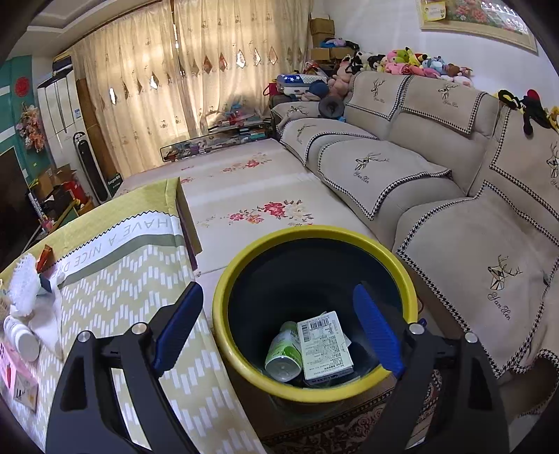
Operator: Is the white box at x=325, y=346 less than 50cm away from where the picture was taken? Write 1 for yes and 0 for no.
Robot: 1
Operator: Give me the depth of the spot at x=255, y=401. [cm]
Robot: Close to 51.1cm.
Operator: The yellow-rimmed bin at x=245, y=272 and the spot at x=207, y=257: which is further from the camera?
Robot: Probably the spot at x=207, y=257.
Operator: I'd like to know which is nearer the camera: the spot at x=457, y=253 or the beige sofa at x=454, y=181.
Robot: The nearer one is the spot at x=457, y=253.
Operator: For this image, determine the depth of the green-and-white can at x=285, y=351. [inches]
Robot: Close to 11.0in.
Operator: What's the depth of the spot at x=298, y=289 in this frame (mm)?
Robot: Roughly 336mm.
